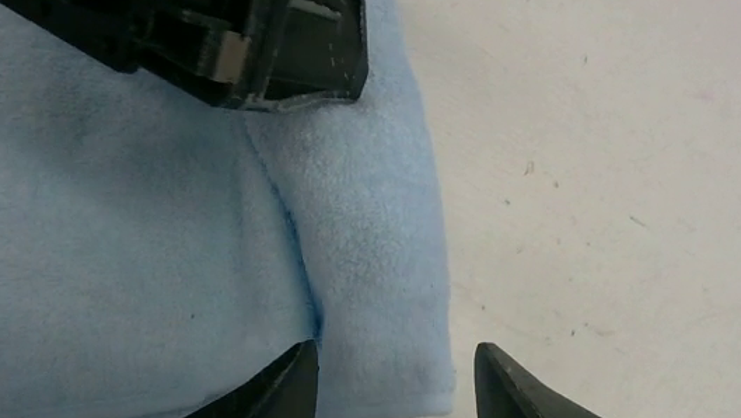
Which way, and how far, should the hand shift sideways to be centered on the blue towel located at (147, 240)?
Left 88 millimeters
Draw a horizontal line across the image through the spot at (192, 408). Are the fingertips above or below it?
Above
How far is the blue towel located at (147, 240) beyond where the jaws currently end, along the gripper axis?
Approximately 55 millimeters
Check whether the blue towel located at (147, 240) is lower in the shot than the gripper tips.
No
